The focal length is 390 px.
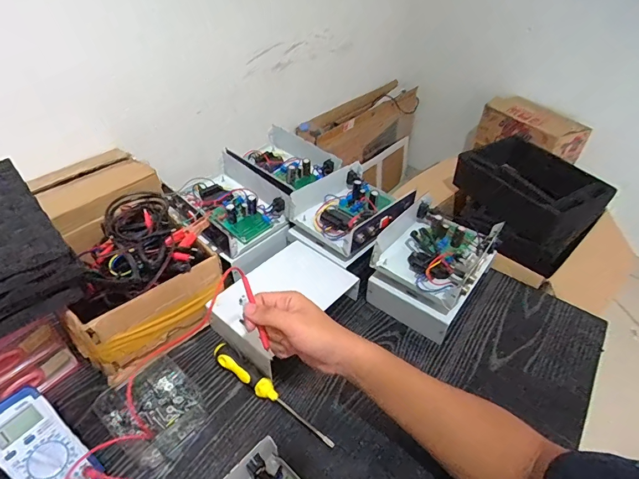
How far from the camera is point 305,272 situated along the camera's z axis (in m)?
0.71

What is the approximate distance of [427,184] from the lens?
1.06m

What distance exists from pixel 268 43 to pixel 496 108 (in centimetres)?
101.9

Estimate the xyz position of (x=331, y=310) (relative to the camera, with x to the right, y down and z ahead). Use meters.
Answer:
(0.023, 0.128, 0.705)

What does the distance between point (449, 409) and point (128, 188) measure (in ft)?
2.86

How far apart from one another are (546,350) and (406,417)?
12.62 inches

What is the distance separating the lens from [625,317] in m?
1.68

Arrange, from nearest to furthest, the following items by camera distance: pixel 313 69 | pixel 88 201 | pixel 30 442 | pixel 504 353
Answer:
1. pixel 30 442
2. pixel 504 353
3. pixel 88 201
4. pixel 313 69

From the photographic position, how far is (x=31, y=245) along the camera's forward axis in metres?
0.44

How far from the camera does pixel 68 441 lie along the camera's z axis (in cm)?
44.9

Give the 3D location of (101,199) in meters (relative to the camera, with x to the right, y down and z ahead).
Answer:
(-0.521, -0.095, 0.931)

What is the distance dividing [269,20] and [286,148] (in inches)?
31.54

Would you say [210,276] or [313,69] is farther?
[313,69]

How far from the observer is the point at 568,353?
0.60 meters

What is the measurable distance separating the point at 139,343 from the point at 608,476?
54.7 centimetres

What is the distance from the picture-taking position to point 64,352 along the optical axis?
562mm

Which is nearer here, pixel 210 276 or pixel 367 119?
pixel 210 276

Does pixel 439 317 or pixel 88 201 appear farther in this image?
pixel 88 201

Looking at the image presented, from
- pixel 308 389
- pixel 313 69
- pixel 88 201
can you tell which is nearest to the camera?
pixel 308 389

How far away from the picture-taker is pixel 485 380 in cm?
58.9

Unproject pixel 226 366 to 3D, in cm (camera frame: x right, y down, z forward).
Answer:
(-13.6, 18.5, 56.8)

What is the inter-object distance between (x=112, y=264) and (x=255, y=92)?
120.0 centimetres

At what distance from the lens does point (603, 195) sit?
88.6 centimetres
